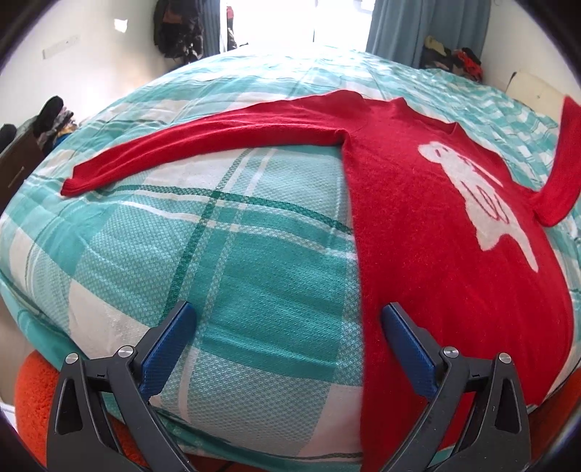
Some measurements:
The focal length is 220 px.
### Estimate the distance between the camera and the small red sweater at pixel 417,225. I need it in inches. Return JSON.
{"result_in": 5.3}

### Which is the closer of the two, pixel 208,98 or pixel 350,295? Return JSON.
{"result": "pixel 350,295"}

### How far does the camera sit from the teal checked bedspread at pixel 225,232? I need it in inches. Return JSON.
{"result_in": 5.0}

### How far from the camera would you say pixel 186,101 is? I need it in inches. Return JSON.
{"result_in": 12.1}

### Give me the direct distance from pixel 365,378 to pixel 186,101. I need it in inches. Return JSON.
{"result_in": 17.0}

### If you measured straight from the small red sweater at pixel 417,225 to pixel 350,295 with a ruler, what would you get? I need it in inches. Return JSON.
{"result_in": 2.9}

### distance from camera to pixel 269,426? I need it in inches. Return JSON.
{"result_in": 3.1}

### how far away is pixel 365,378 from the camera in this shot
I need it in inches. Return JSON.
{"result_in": 3.4}

